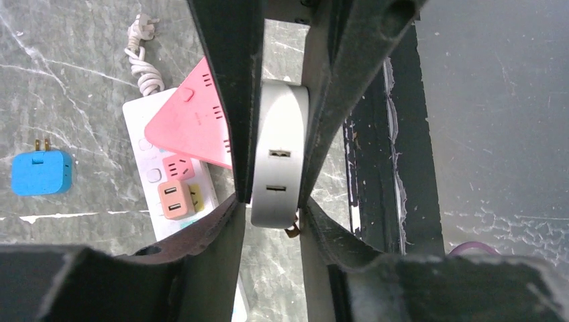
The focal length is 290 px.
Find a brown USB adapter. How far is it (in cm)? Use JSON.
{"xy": [174, 192], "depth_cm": 31.0}
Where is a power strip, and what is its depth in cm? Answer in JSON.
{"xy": [141, 109], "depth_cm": 36.5}
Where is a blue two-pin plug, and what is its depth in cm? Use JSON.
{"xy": [42, 168], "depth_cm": 36.8}
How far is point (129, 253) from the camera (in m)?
0.371
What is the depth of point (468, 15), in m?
0.420
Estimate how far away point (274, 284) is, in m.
0.370
